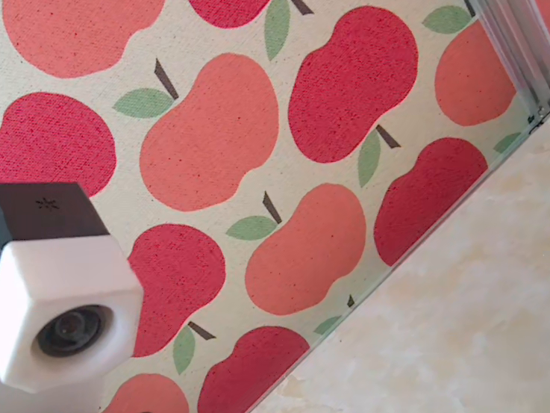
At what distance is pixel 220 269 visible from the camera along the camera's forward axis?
649mm

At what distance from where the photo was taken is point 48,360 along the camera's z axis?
111 mm

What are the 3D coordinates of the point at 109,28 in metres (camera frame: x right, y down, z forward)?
(-0.180, -0.180, 0.533)

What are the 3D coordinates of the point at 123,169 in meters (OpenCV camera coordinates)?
(-0.178, -0.042, 0.569)

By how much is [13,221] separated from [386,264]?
26.67 inches

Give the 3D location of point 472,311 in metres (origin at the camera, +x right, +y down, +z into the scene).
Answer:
(0.197, 0.105, 0.566)

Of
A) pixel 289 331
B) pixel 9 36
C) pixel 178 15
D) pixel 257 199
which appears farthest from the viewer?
pixel 289 331

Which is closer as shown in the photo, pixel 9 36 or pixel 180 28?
pixel 9 36

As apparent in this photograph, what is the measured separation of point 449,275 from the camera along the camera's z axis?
2.031ft

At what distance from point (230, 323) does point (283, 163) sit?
0.692 ft

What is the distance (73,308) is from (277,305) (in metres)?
0.603

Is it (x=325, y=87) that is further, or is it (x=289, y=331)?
(x=289, y=331)

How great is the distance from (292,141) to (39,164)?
308 millimetres

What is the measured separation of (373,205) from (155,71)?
13.29 inches

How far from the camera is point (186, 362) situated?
0.660m

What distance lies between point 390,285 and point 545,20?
1.142 ft

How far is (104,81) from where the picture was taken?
1.776ft

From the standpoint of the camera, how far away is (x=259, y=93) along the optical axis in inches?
24.45

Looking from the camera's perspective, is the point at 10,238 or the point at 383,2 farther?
the point at 383,2

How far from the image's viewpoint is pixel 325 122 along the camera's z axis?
66.7 cm

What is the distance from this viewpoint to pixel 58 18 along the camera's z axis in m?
0.508

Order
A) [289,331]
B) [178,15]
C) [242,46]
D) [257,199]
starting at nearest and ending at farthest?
1. [178,15]
2. [242,46]
3. [257,199]
4. [289,331]

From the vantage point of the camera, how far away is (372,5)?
0.659 meters
